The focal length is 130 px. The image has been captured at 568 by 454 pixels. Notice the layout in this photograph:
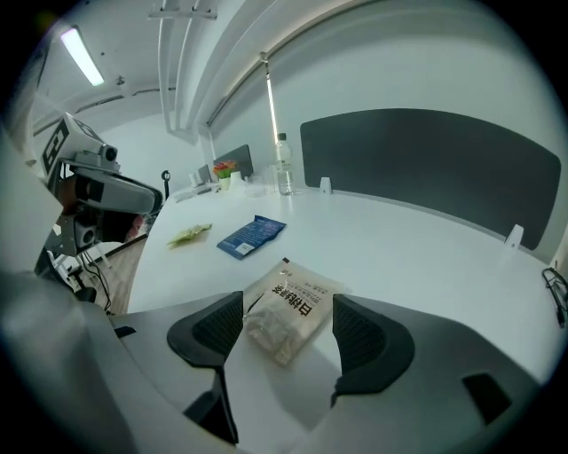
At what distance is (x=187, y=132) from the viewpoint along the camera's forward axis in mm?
2177

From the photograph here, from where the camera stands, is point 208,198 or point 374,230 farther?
point 208,198

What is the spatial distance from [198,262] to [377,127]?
497mm

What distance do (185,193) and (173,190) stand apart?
2089mm

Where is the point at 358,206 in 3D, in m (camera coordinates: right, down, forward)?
(0.193, -0.063, 0.323)

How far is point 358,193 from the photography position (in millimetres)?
379

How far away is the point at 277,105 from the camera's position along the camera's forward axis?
75.6 cm

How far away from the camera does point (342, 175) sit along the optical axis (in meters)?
0.39

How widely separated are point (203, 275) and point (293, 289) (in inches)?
5.23

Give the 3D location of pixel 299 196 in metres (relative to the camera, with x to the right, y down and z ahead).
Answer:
(0.053, -0.118, 0.459)

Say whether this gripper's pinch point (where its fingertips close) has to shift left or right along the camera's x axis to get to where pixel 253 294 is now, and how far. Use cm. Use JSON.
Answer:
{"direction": "left", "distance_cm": 2.8}

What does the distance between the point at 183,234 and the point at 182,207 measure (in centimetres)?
47.5

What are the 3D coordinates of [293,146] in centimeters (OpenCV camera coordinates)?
(6.1, -56.5, 82.5)

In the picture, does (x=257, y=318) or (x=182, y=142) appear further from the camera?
(x=182, y=142)

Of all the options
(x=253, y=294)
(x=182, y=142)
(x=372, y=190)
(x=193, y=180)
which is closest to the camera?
(x=253, y=294)

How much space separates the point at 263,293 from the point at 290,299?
32 mm

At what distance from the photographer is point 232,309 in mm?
74

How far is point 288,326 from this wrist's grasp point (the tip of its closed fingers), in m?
0.04

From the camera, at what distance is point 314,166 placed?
1.462ft

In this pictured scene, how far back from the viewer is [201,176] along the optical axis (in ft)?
5.97

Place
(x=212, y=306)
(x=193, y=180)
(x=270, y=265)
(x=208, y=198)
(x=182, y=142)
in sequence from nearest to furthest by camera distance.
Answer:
(x=212, y=306) < (x=270, y=265) < (x=208, y=198) < (x=193, y=180) < (x=182, y=142)

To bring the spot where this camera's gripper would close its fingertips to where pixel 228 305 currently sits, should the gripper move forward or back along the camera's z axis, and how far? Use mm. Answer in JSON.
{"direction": "back", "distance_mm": 37}

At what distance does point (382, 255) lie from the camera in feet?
0.54

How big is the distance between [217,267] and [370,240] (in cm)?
24.3

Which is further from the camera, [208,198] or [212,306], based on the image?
[208,198]

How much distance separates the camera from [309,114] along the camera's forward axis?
634 mm

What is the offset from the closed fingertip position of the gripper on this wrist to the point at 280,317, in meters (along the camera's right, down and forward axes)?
(0.003, 0.031, 0.008)
